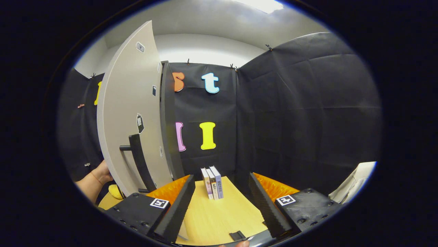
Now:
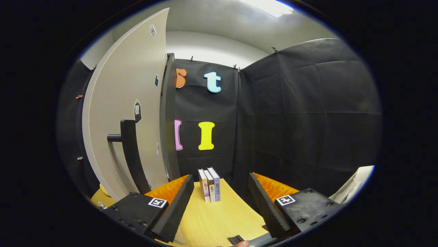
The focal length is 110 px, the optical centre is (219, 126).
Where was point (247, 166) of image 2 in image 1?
[249, 163]
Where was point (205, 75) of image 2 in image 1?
[202, 77]
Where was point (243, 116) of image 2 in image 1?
[242, 114]
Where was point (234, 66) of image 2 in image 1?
[231, 66]
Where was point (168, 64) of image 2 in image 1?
[163, 72]
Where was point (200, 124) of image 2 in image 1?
[201, 125]
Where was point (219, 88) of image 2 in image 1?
[217, 89]
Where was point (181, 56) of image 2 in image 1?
[178, 59]
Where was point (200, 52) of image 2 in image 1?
[197, 53]
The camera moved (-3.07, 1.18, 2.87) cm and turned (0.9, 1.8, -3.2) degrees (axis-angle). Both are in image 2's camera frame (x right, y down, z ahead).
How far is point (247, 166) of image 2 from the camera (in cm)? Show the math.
Same point in image 1: (249, 163)
Lens distortion: too large to triangulate
Depth by eye ≈ 105.6 cm
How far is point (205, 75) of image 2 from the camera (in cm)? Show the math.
Same point in image 1: (202, 77)
Lens distortion: too large to triangulate
Depth by eye ≈ 110.2 cm
